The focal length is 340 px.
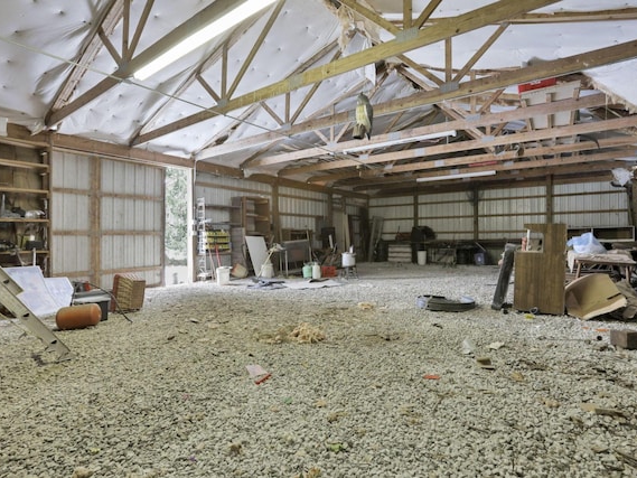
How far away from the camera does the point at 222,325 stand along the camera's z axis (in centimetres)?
424

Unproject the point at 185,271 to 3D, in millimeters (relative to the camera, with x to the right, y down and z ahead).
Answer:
(-4247, 1039, 11096)

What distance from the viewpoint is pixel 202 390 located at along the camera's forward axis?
240 cm

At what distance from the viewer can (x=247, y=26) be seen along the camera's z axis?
4.91 m

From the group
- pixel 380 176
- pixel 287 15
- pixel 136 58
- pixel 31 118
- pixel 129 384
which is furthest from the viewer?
pixel 380 176

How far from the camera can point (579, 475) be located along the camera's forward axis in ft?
4.71

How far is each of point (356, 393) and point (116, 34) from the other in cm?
508

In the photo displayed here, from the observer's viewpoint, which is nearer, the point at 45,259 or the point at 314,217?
the point at 45,259

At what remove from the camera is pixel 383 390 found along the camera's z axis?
231 centimetres

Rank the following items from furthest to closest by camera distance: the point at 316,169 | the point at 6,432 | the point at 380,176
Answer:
1. the point at 380,176
2. the point at 316,169
3. the point at 6,432

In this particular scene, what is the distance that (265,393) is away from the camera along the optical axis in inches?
91.5

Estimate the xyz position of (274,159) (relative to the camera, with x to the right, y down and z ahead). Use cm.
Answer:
(-118, -217, 936)

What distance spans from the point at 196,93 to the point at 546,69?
5234mm

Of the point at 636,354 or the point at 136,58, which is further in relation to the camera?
the point at 136,58

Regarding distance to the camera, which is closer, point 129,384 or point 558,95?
point 129,384

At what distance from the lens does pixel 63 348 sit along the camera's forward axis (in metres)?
3.03

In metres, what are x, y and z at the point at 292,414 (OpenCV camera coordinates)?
(-0.15, 1.04, 2.03)

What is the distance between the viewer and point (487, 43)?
410 centimetres

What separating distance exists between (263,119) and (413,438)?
6.90m

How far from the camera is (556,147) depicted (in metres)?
8.19

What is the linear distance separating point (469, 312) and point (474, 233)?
1030 centimetres

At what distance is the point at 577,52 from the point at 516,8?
90.0 inches

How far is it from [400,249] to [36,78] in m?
12.5
